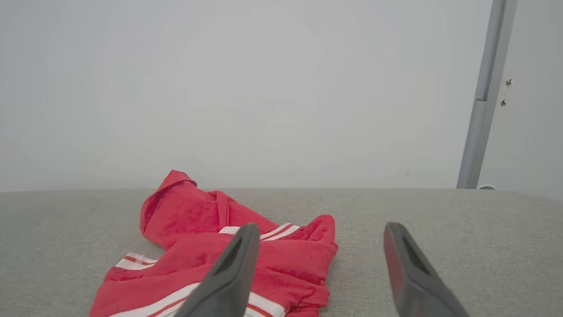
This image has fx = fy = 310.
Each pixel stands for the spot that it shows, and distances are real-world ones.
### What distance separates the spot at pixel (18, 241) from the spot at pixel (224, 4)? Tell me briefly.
Somewhere around 44.6 centimeters.

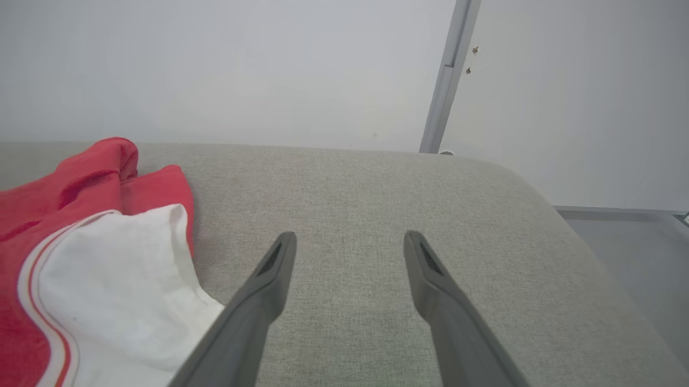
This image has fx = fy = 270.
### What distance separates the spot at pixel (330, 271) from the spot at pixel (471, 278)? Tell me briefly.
Somewhere around 12.4 centimeters.

